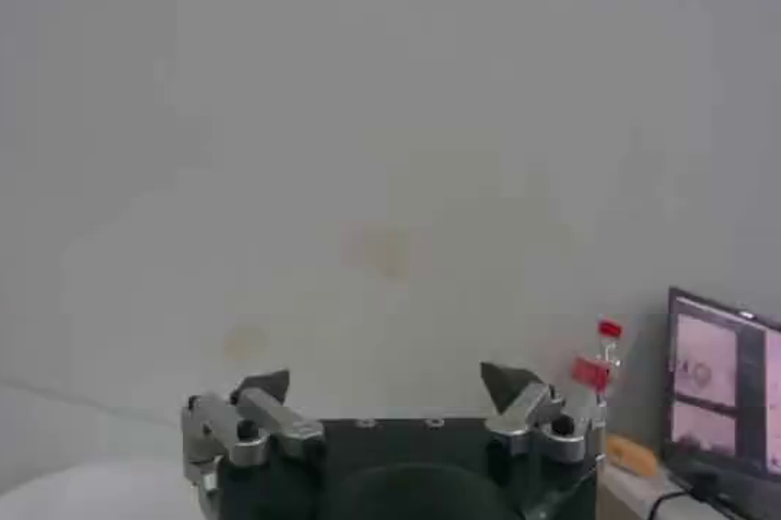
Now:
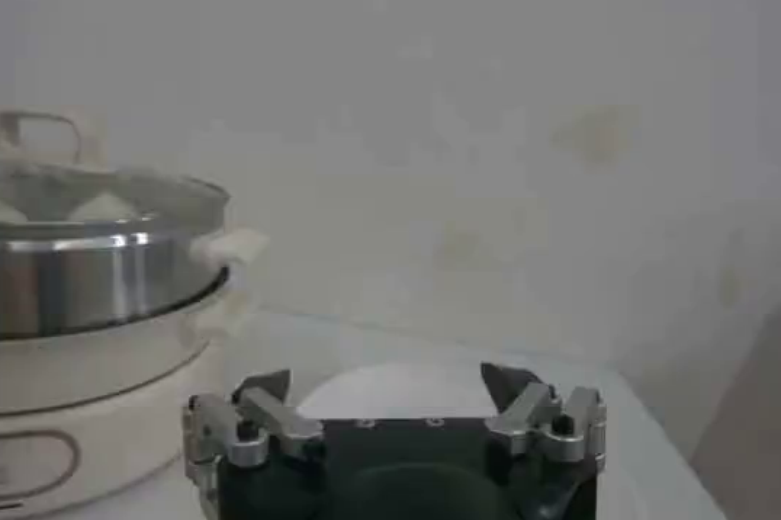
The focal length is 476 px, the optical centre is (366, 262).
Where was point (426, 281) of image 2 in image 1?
[209, 370]
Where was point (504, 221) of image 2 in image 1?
[297, 318]
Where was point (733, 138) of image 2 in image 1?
[495, 274]
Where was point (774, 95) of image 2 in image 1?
[524, 244]
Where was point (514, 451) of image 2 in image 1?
on the gripper
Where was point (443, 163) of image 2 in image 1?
[244, 252]
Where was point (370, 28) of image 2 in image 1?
[192, 110]
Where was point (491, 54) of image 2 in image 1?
[303, 160]
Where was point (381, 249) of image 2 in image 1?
[165, 330]
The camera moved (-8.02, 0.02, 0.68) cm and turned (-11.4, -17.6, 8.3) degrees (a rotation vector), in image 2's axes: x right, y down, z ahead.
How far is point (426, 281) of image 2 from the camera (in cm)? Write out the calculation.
Same point in image 1: (209, 370)
Lens distortion: small
Without the rotation = (209, 370) rotated by (11.4, 17.6, -8.3) degrees = (372, 280)
Shift in x = 372 − 426 = -54 px
Pixels from centre = 372 − 366 = 6 px
Depth = (focal length × move right − pixels from centre × move ahead) ÷ shift = (476 × (-8.02) − 6 × 0.68) ÷ (-54) = (-3817.52 − 4.08) ÷ (-54) = -3821.6 ÷ (-54) = 70.8 cm
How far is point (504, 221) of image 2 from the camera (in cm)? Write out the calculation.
Same point in image 1: (297, 318)
Lens distortion: small
Without the rotation = (297, 318) rotated by (11.4, 17.6, -8.3) degrees = (446, 221)
Shift in x = 446 − 504 = -58 px
Pixels from centre = 446 − 366 = 80 px
Depth = (focal length × move right − pixels from centre × move ahead) ÷ shift = (476 × (-8.02) − 80 × 0.68) ÷ (-58) = (-3817.52 − 54.4) ÷ (-58) = -3871.92 ÷ (-58) = 66.8 cm
